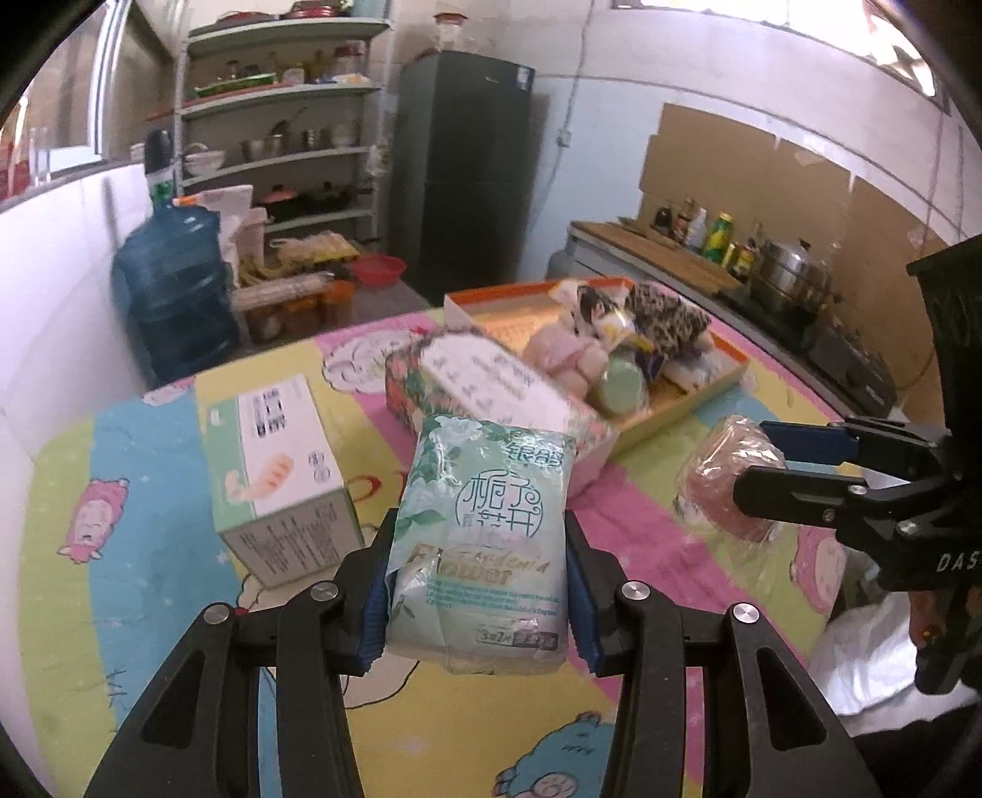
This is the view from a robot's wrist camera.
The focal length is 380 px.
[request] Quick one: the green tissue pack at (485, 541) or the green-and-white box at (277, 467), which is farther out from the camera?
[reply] The green-and-white box.
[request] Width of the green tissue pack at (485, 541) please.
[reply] Approx. 4.6 centimetres.
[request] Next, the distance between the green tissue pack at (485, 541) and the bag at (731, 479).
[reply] Approx. 9.4 centimetres.
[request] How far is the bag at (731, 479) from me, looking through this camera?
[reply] Approx. 11.8 centimetres.
